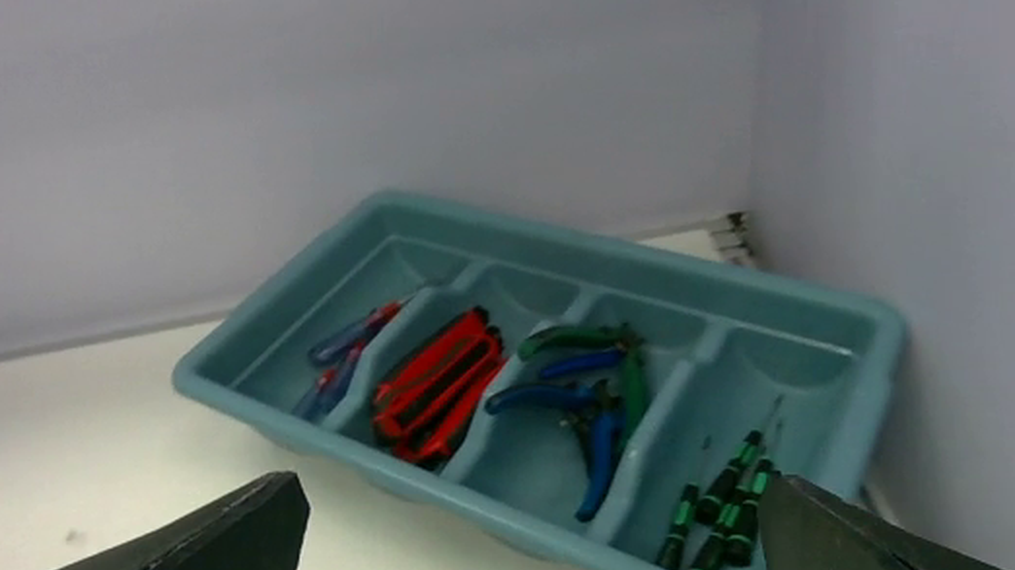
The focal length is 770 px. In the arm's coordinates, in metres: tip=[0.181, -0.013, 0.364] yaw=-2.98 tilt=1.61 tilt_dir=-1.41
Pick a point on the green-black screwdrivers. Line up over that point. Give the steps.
Green-black screwdrivers: at (718, 512)
Going straight down, the gripper lands: below the picture
Gap right in the picture ≈ 0.086 m
Gap up in the picture ≈ 0.213 m
Picture right, in the arm's axes = (cos(yaw), sin(yaw)) = (cos(-2.98), sin(-2.98)) = (-0.987, -0.161)
Picture up, in the arm's axes = (-sin(yaw), cos(yaw)) = (0.161, -0.987)
Move = gap right × picture right + gap up × picture up = 0.086 × (-0.987, -0.161) + 0.213 × (0.161, -0.987) = (-0.051, -0.224) m
Goal = tip + move = (0.181, -0.013) + (-0.051, -0.224) = (0.130, -0.237) m
Distance to move = √((-0.051)² + (-0.224)²) = 0.230 m
Lined up to begin with (within 0.02 m)? 0.230 ≥ 0.02, so no
